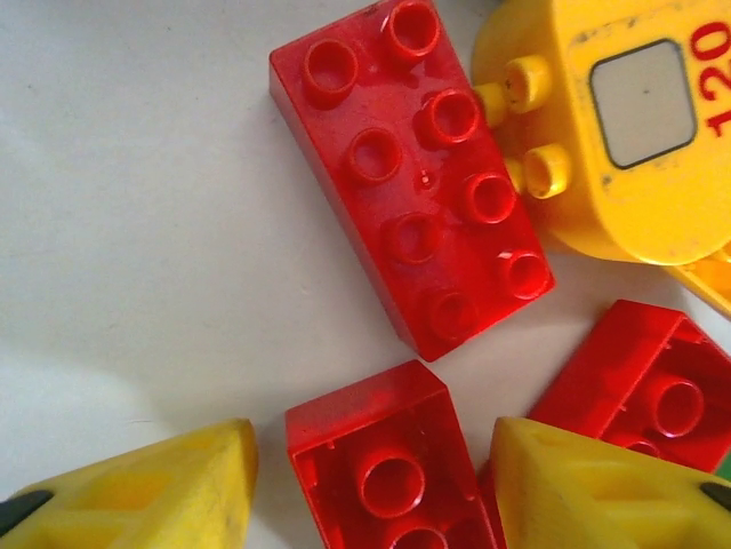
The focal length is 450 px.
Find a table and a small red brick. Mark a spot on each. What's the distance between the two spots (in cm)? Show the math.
Table: pixel (114, 229), depth ~ 9.0 cm
Small red brick: pixel (383, 452), depth ~ 8.5 cm
Gap in the image plane ~ 6.9 cm
Depth gap = 9.0 - 8.5 = 0.5 cm
Straight-line distance = sqrt(gap in the image plane**2 + depth gap**2) = sqrt(6.9**2 + 0.5**2) = 6.9 cm
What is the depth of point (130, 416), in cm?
9.5
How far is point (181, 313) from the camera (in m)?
0.095
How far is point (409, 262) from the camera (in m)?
0.080
